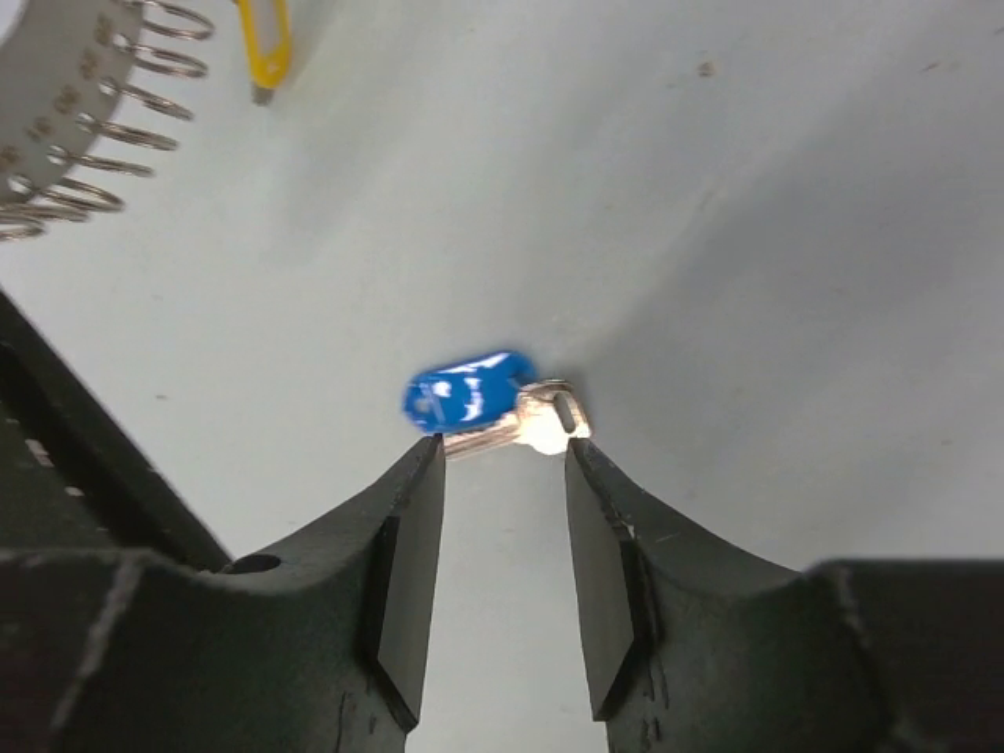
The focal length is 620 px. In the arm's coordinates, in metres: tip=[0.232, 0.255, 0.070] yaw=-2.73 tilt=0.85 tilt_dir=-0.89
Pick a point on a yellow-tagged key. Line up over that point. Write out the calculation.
Yellow-tagged key: pixel (276, 32)
Going straight down, the gripper lands at: (554, 419)
Gap right in the image ≈ -0.099 m
Gap up in the image ≈ 0.134 m
Image right, in the arm's axes = (cos(yaw), sin(yaw)) = (cos(-2.73), sin(-2.73)) = (-0.916, -0.400)
Image up, in the arm's axes = (-sin(yaw), cos(yaw)) = (0.400, -0.916)
Move = gap right × image right + gap up × image up = -0.099 × (-0.916, -0.400) + 0.134 × (0.400, -0.916) = (0.144, -0.083) m
Goal = tip + move = (0.232, 0.255) + (0.144, -0.083) = (0.376, 0.172) m
Length of the move = √(0.144² + (-0.083)²) = 0.166 m
Lined up already (within 0.02 m)? 0.166 ≥ 0.02, so no
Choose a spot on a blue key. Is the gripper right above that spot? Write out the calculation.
Blue key: pixel (465, 396)
Going straight down, the gripper lands at: (554, 419)
Gap right in the image ≈ -0.031 m
Gap up in the image ≈ 0.007 m
Image right, in the arm's axes = (cos(yaw), sin(yaw)) = (cos(-2.73), sin(-2.73)) = (-0.916, -0.400)
Image up, in the arm's axes = (-sin(yaw), cos(yaw)) = (0.400, -0.916)
Move = gap right × image right + gap up × image up = -0.031 × (-0.916, -0.400) + 0.007 × (0.400, -0.916) = (0.031, 0.006) m
Goal = tip + move = (0.232, 0.255) + (0.031, 0.006) = (0.263, 0.261) m
Length of the move = √(0.031² + 0.006²) = 0.032 m
Lined up (within 0.02 m)? 0.032 ≥ 0.02, so no
